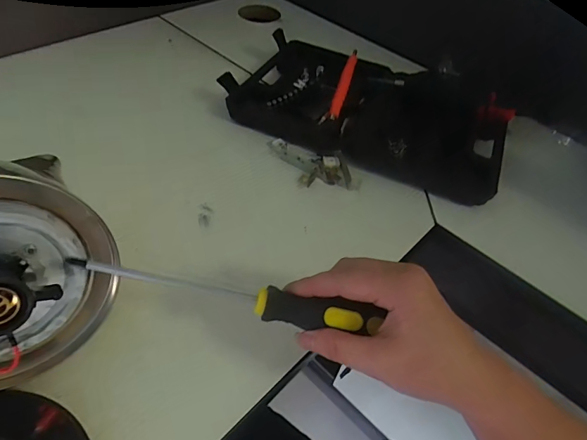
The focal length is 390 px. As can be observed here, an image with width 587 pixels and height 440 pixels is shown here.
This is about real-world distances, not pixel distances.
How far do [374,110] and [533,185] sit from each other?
23.9 cm

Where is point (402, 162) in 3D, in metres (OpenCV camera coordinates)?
(0.132, -0.071, 0.479)

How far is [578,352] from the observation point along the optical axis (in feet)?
1.31

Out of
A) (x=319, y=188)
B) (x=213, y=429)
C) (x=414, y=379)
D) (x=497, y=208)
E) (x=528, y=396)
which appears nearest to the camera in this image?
(x=414, y=379)

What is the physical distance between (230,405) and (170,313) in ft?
0.30

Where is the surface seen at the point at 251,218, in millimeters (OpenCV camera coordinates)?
(-45, -2, 421)

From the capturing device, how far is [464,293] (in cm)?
47.3

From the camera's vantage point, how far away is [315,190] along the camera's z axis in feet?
1.46

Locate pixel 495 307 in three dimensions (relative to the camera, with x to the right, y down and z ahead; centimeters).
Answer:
(23.0, 10.0, 44.8)

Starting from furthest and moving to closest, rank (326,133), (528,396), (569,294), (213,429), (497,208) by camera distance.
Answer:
(497,208), (569,294), (326,133), (213,429), (528,396)

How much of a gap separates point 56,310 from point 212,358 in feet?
0.39

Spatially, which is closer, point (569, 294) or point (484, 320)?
point (484, 320)

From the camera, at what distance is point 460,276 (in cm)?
46.0

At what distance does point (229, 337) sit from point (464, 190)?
1.016ft

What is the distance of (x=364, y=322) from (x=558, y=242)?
409 mm

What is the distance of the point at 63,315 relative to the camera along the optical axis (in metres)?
0.27

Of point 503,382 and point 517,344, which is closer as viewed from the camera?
point 503,382

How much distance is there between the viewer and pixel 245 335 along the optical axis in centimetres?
32.9

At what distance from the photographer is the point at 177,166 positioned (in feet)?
1.50

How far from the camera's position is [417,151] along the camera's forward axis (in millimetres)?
481

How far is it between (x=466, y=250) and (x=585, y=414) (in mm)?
258

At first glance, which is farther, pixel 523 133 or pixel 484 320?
pixel 523 133

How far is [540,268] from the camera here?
1.912 feet
